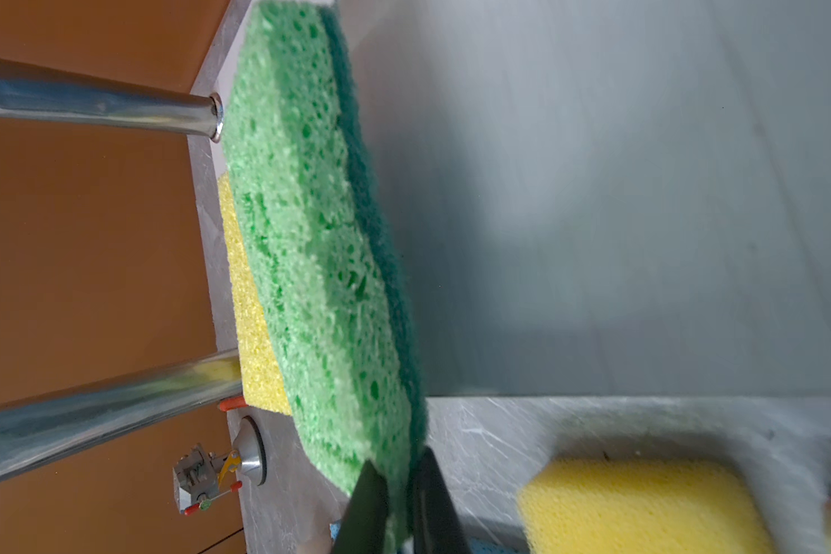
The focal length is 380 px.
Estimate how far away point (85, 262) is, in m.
0.498
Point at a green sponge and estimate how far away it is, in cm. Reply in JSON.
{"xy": [313, 228], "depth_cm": 8.3}
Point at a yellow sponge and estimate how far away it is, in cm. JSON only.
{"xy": [633, 528], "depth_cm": 11.7}
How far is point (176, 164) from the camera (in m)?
0.590
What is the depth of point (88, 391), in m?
0.181
